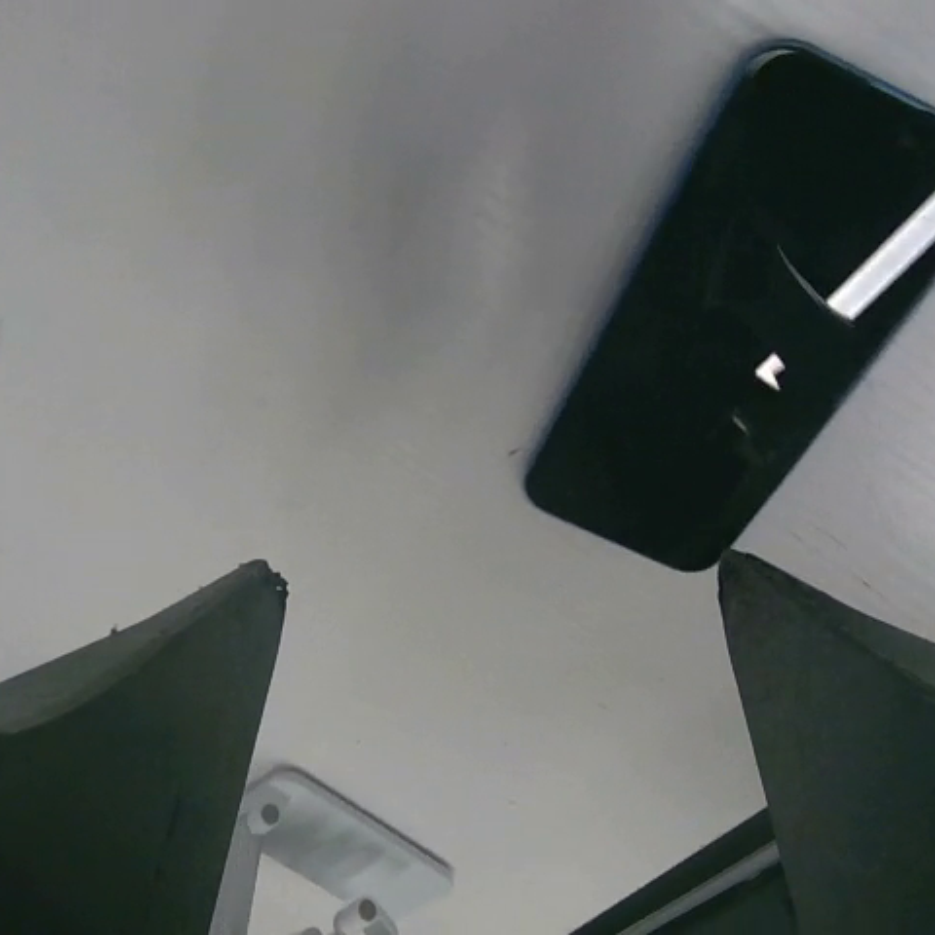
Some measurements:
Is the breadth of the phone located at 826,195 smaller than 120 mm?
Yes
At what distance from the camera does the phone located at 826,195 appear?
About 18.2 cm from the camera.
